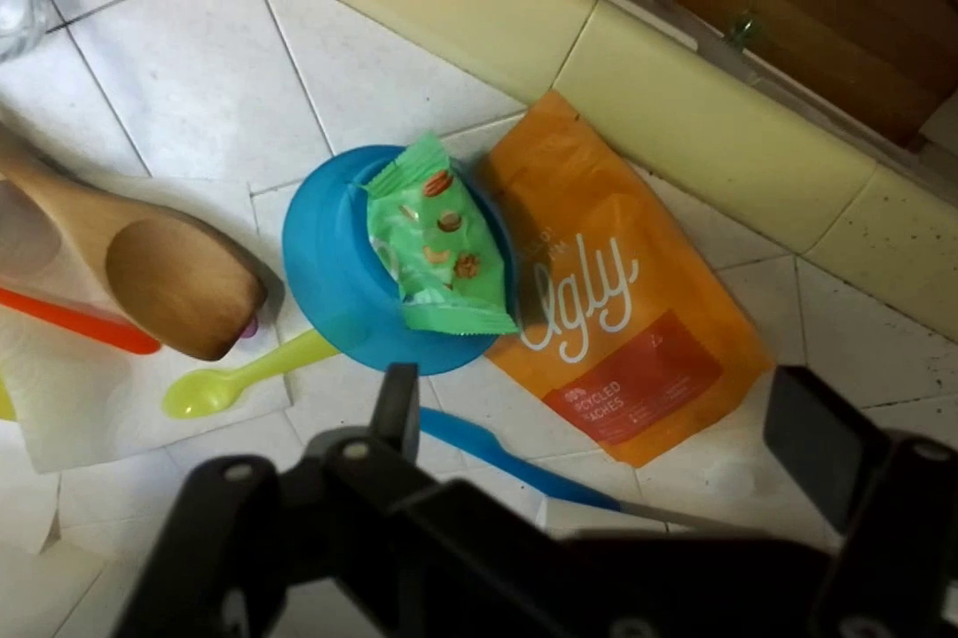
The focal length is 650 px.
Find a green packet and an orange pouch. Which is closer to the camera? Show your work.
Green packet: at (439, 248), depth ≈ 29.7 cm
Orange pouch: at (641, 292), depth ≈ 32.8 cm
Depths: 29.7 < 32.8
Closer to the camera: green packet
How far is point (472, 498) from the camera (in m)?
0.09
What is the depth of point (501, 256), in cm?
30.4
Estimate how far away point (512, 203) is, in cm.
33.7
